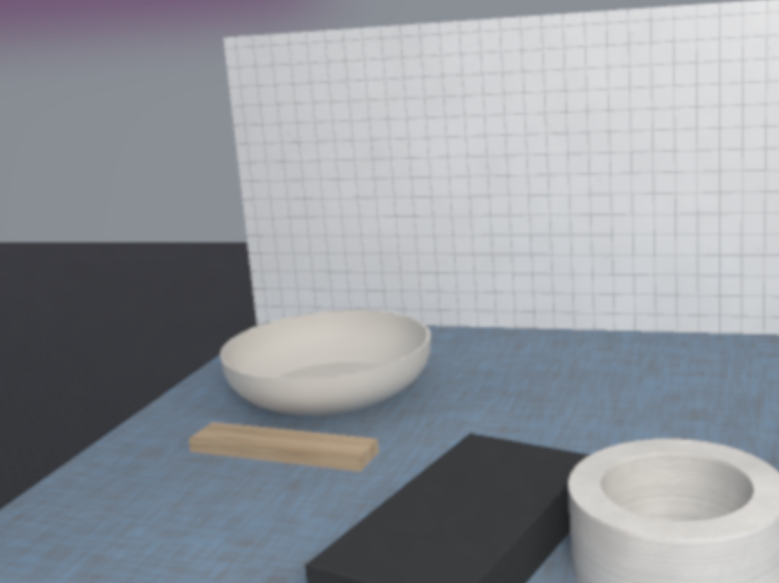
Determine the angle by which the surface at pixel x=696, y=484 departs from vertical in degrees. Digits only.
0
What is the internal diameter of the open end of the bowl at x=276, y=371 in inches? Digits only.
6.3
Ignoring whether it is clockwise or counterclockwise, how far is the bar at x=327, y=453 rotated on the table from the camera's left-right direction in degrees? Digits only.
24
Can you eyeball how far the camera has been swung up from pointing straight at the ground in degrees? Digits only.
74
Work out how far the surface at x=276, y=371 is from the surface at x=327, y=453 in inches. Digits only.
7.0
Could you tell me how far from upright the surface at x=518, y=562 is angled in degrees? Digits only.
0
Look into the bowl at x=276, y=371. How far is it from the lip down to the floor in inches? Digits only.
1.5
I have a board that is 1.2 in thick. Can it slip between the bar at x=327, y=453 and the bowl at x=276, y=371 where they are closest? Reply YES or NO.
NO
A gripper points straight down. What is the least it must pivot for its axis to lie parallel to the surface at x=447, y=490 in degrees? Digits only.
90
